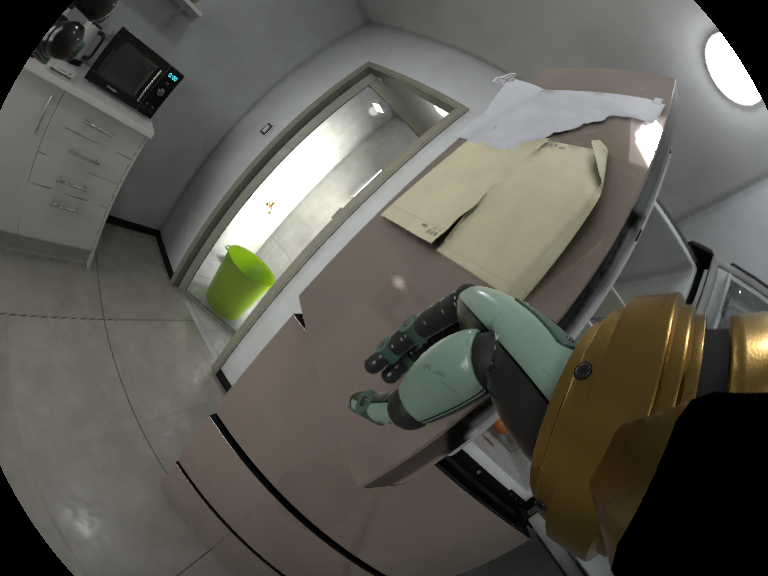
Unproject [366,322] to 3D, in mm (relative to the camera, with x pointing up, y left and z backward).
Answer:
(-37, 19, -270)

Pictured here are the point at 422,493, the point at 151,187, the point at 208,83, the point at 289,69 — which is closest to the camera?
the point at 422,493

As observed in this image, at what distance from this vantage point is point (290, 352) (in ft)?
1.273

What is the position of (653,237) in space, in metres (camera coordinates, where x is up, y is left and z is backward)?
(0.132, -0.705, -0.388)

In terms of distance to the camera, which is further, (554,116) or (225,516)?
(225,516)

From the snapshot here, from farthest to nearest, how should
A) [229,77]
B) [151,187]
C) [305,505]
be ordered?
1. [151,187]
2. [229,77]
3. [305,505]

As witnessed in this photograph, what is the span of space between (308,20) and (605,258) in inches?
89.46

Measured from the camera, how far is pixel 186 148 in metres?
1.283

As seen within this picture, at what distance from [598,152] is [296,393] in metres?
0.511

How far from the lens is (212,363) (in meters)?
1.311

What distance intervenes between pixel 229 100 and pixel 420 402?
2.154 meters

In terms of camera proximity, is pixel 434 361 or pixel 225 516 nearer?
pixel 434 361

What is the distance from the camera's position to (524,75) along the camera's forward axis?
970mm

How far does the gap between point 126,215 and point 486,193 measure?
2336 mm

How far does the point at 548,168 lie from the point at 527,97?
0.878 ft

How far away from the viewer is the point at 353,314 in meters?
0.291

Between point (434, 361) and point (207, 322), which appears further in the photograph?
point (207, 322)

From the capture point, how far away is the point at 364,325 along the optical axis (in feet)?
0.883

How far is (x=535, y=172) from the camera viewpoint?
209mm

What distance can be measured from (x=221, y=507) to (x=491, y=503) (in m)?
0.675

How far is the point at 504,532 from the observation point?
0.908ft

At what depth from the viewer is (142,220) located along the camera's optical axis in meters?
1.346

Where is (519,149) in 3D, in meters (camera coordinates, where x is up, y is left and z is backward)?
(0.176, -0.172, -0.260)
